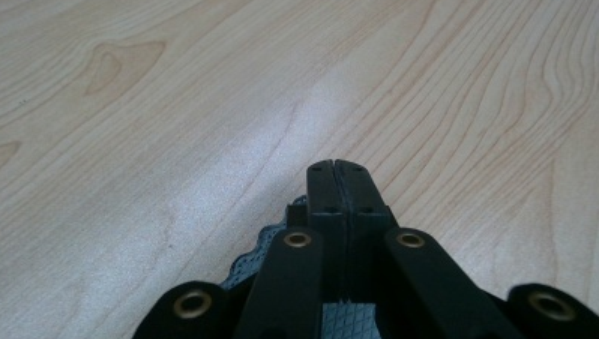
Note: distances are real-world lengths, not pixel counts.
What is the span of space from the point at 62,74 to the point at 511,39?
0.210 meters

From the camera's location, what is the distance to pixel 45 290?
3.97 inches

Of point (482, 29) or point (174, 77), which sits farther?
point (482, 29)

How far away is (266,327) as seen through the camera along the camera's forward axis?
0.050 metres

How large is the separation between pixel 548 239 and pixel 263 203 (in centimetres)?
11.1

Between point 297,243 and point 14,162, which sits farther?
point 14,162

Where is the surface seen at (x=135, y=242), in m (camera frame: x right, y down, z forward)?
(-0.055, 0.024, 0.109)

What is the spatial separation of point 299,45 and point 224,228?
0.293ft

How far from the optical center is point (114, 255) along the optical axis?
107mm

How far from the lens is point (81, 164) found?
118 millimetres

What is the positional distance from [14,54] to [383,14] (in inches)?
6.47

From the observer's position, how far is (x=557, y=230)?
12.6 centimetres

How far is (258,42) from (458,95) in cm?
9.4

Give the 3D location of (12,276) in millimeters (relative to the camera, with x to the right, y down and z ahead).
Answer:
(-89, 33, 101)

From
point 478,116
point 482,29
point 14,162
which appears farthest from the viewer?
point 482,29

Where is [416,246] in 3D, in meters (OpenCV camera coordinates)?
(0.025, 0.017, 0.070)

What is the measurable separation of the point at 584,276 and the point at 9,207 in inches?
8.10

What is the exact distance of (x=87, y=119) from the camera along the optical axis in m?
0.125

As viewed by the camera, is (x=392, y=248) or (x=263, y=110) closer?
(x=392, y=248)

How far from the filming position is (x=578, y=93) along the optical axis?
15.6 cm

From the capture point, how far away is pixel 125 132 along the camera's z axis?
124 millimetres

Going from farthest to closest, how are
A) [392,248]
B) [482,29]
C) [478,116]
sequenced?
[482,29] > [478,116] > [392,248]

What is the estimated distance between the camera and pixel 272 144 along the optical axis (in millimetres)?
128
